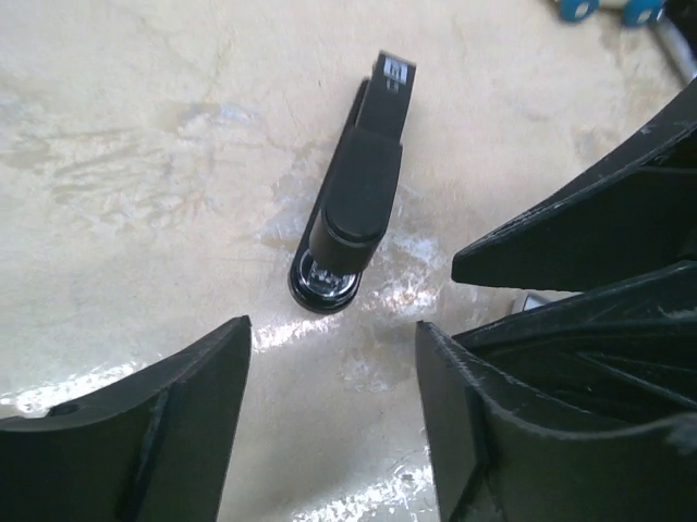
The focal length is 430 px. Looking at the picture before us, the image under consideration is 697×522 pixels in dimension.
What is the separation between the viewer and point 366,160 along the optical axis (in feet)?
0.593

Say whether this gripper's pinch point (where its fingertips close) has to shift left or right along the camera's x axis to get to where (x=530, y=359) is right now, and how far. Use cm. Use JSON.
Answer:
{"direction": "right", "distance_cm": 5.7}

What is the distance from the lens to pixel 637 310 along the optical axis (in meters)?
0.095

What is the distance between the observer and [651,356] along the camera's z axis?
10.3cm

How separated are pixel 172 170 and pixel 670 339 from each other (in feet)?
0.733

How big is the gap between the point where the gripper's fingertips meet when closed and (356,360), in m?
0.070

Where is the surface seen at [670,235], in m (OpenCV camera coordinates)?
(0.096, -0.009, 0.128)

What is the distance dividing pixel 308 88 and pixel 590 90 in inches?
8.68

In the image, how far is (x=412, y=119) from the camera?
0.274 meters

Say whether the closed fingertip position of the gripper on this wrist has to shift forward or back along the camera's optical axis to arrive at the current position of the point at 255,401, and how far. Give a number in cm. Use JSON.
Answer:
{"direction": "forward", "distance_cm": 4.8}

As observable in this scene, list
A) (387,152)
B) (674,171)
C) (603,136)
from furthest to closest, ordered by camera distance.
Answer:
(603,136), (387,152), (674,171)

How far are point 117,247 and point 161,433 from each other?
5.98 inches

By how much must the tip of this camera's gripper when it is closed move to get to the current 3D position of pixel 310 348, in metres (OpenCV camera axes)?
(-0.014, 0.017, 0.062)

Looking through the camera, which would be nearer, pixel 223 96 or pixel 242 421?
pixel 242 421

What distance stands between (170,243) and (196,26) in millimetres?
145

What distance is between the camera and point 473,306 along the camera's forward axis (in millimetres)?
239

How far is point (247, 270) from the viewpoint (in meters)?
0.216

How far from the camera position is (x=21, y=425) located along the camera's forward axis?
0.054m

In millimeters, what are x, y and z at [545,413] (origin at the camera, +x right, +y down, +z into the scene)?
(34, 27, 75)

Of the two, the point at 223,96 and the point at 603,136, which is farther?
the point at 603,136

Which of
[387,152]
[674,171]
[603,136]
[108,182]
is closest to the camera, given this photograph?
[674,171]

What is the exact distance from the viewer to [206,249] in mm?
215

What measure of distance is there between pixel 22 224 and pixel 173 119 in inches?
3.60

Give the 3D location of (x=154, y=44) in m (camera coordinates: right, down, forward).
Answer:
(-0.119, -0.131, 0.249)

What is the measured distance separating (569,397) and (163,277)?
0.179 meters

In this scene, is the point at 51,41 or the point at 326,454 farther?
the point at 51,41

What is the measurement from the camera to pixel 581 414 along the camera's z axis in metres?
0.075
